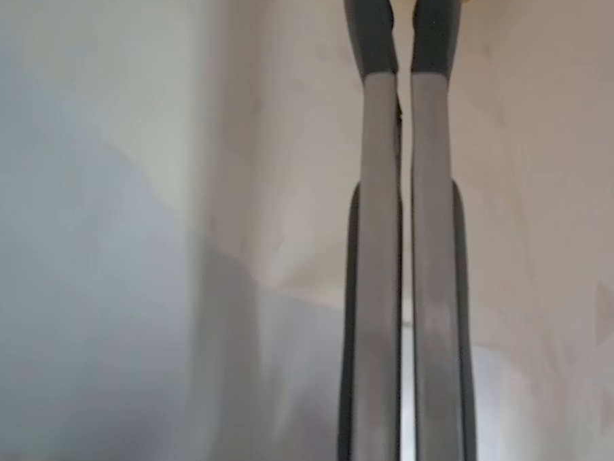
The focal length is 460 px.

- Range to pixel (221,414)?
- Roughly 21.2 cm from the viewpoint.
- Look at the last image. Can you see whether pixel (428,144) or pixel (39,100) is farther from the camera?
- Pixel (39,100), I'd say.
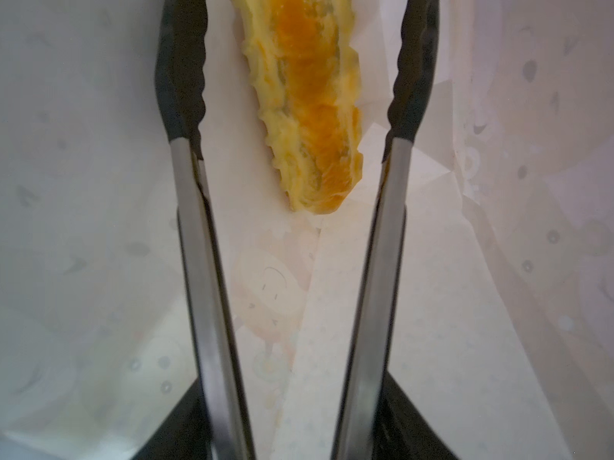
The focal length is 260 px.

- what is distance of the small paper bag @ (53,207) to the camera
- Maybe 11.0 cm.
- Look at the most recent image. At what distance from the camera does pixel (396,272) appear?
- It's roughly 7.4 cm from the lens.
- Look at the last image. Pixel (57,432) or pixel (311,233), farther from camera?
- Pixel (311,233) is deeper.
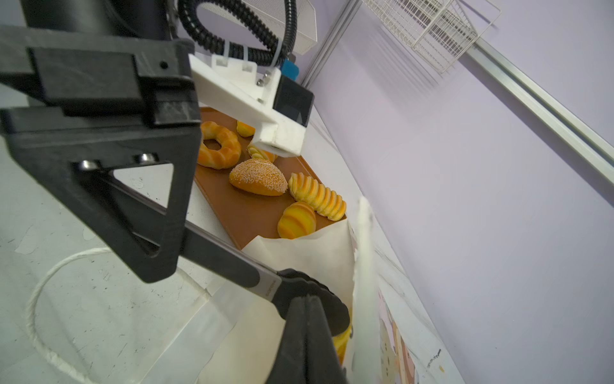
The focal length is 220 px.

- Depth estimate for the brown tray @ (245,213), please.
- That's 38.9 cm.
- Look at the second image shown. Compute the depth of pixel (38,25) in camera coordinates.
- Close to 9.5 cm.
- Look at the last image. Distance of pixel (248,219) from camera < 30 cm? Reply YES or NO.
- NO
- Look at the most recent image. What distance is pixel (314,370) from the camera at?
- Approximately 6.0 cm.
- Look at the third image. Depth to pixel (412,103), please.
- Maybe 55.9 cm.
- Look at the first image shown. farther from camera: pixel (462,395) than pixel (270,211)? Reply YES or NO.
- NO
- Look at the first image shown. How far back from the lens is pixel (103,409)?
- Depth: 18.8 cm.
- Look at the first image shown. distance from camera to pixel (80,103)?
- Approximately 17.3 cm.
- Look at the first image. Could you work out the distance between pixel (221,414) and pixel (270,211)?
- Straight line: 8.5 cm.
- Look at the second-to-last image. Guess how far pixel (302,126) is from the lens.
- 15.2 cm from the camera.
